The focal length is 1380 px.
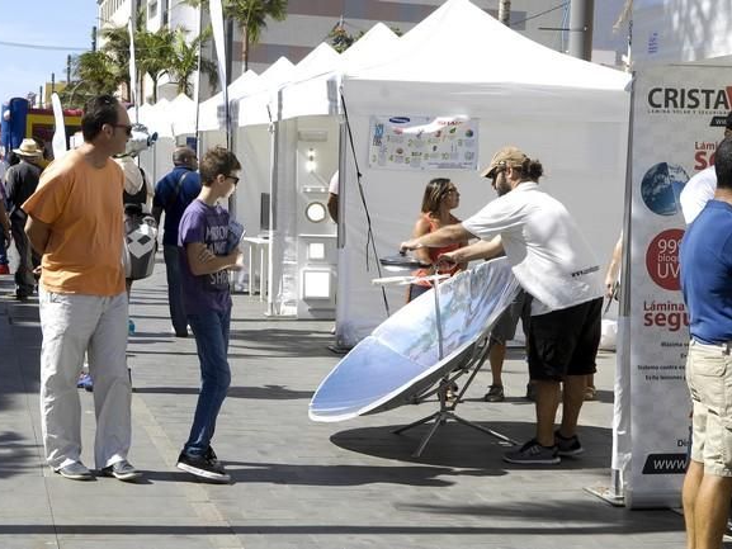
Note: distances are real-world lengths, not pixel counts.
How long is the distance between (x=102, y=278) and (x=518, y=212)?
2492 mm

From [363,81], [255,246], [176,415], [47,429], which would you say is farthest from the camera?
[255,246]

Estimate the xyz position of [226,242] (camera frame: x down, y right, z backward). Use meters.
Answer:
(-0.17, -0.76, -7.50)

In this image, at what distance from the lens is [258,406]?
10034 millimetres

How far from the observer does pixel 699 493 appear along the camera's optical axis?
5.70 m

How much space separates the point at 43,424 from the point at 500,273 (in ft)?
9.38

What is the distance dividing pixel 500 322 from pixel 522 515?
76.0 inches

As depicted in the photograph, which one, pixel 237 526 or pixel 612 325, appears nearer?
pixel 237 526

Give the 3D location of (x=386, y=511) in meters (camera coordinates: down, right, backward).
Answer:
(1.19, 0.10, -6.91)

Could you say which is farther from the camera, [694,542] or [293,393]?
[293,393]

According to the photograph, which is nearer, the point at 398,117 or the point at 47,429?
the point at 47,429

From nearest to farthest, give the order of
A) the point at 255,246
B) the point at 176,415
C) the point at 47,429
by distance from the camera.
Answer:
the point at 47,429, the point at 176,415, the point at 255,246

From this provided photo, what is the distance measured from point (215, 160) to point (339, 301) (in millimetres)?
5887

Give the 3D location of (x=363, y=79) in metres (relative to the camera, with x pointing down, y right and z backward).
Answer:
(-1.82, -0.02, -12.86)

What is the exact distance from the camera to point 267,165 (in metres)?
19.4

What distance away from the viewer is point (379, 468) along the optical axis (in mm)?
8009

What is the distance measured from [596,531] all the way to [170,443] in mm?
2924

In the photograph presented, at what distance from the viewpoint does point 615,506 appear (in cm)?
720

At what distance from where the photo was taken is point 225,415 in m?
9.56

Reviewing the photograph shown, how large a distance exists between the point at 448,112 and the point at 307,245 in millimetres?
3661

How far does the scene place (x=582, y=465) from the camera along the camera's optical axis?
830cm

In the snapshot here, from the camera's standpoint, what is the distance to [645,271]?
6979 mm

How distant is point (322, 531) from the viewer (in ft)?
21.1
